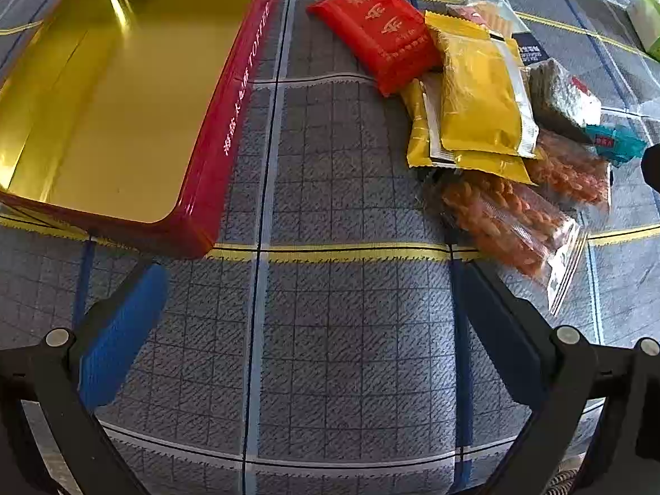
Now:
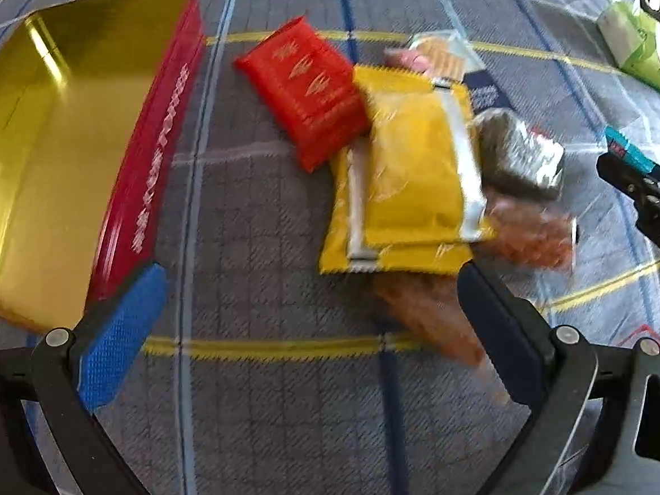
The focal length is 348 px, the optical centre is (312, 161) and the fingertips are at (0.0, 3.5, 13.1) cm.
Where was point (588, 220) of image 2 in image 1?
[619, 172]
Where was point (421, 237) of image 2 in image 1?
[489, 150]
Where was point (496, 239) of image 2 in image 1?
[545, 167]
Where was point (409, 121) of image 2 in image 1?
[473, 57]
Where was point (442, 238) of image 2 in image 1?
[505, 153]
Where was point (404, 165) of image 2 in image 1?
[473, 89]
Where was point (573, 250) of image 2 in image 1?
[608, 191]
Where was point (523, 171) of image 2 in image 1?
[567, 111]
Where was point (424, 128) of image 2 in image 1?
[486, 64]
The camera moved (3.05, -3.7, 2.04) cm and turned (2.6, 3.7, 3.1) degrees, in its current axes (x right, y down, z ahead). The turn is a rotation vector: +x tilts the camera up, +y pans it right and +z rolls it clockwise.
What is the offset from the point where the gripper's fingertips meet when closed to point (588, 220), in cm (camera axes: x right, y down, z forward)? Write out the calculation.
Same point in image 1: (619, 172)
Lens distortion: too large to triangulate
Depth by eye: about 18.6 cm
Right of the camera: about 19.3 cm
Down from the camera: about 4.2 cm
Offset = (right, down, depth) - fingertips = (19.3, 4.2, 18.6) - (0.0, 3.5, 13.1) = (19.3, 0.7, 5.5) cm
Between the fingers? no
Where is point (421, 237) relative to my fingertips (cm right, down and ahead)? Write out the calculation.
Same point in image 1: (489, 150)
Lens distortion: too large to triangulate
Depth by eye: about 14.8 cm
Right of the camera: about 4.9 cm
Down from the camera: about 3.4 cm
Offset = (right, down, depth) - fingertips = (4.9, 3.4, 14.8) - (0.0, 3.5, 13.1) = (4.9, -0.1, 1.7) cm
Between the fingers? no
